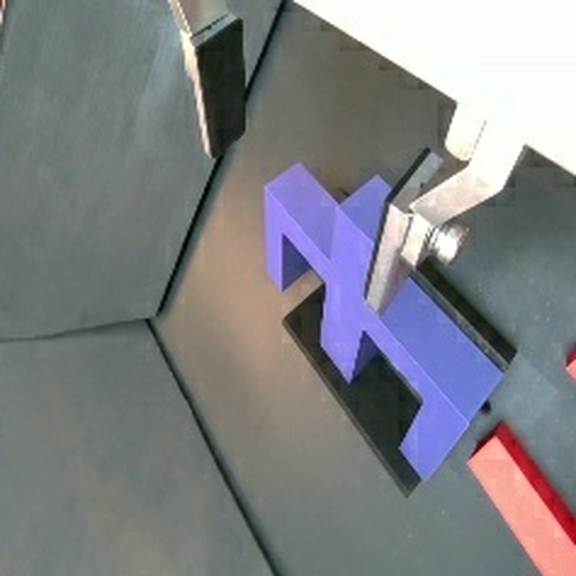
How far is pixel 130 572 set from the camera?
326 mm

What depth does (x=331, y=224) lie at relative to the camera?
0.232 m

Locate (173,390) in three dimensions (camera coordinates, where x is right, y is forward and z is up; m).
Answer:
(-0.121, 0.397, -0.081)

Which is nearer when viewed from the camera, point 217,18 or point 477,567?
point 217,18

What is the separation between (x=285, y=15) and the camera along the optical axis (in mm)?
324

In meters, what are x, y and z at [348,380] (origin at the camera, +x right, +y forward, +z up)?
(0.041, 0.257, -0.047)

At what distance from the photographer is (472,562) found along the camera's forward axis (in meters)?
0.243

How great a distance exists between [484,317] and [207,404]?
260 mm

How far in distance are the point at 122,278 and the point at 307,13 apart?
0.267m

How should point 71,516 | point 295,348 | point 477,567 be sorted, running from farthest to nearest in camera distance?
point 71,516 → point 295,348 → point 477,567

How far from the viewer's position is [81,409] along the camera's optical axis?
39.0 centimetres

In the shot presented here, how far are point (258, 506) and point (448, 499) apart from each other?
16.7 cm

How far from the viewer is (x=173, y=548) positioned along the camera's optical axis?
33.4cm

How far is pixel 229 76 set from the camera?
14.3cm

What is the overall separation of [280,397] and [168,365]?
0.155 metres

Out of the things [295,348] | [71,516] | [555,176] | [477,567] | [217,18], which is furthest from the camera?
[71,516]

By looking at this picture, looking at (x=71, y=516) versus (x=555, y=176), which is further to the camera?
(x=71, y=516)

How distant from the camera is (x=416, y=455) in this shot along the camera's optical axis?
224 mm

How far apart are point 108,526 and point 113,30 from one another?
0.334 metres

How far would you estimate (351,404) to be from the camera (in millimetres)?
251

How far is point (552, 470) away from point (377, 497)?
0.110m

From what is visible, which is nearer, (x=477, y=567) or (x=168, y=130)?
(x=477, y=567)

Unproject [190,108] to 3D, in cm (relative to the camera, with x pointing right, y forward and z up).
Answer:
(-8.9, 34.3, 12.4)
